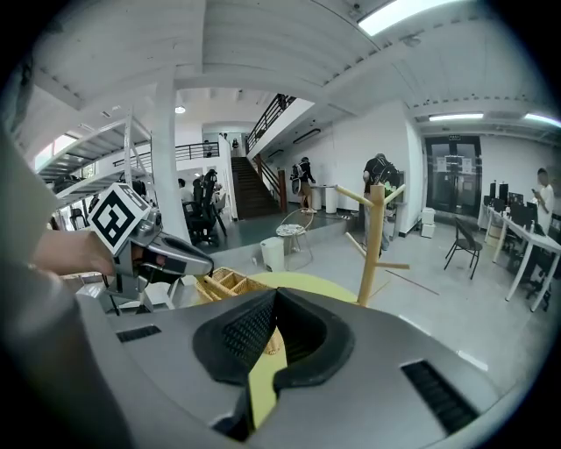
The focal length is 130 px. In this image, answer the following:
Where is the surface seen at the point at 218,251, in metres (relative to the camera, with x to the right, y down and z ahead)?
(-0.824, 0.418, 1.631)

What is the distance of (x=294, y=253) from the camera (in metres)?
2.04

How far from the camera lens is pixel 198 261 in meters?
0.18

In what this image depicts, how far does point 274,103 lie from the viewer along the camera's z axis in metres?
3.33

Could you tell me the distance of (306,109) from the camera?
2.06 metres

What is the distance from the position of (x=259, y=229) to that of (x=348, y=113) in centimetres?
331.9

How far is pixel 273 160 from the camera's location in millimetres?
5845

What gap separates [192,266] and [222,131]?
7.56 metres

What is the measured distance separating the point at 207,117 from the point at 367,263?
7.29 m

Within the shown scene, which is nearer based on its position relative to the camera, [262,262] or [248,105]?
[262,262]

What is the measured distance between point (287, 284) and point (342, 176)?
10.904 ft

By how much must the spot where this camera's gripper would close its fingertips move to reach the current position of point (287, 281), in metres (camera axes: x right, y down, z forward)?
(0.035, 0.183, 0.372)

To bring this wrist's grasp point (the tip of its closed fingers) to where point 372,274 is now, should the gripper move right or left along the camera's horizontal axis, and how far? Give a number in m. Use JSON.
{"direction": "right", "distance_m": 0.157}

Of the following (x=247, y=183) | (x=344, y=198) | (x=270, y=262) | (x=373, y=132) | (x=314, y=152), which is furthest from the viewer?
(x=247, y=183)

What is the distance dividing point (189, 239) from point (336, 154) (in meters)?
3.63

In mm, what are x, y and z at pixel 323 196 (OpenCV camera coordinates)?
(1247, -678, 3758)

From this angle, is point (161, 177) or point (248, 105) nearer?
point (161, 177)

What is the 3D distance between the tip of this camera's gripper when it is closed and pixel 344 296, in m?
0.38

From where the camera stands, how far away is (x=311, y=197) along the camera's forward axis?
347.8cm

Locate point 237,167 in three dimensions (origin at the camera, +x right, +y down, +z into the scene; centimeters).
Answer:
(-183.2, -217.9, 517.4)

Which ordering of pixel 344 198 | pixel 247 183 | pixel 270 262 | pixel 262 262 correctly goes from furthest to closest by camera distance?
pixel 247 183
pixel 344 198
pixel 262 262
pixel 270 262

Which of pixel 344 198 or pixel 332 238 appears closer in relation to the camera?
pixel 332 238

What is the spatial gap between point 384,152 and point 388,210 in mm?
1203

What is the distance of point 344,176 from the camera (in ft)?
10.00

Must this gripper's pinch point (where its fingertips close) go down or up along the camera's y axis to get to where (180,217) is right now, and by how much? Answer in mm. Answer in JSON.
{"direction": "up", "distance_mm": 74}

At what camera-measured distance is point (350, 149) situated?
8.854ft

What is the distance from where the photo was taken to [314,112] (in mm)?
2178
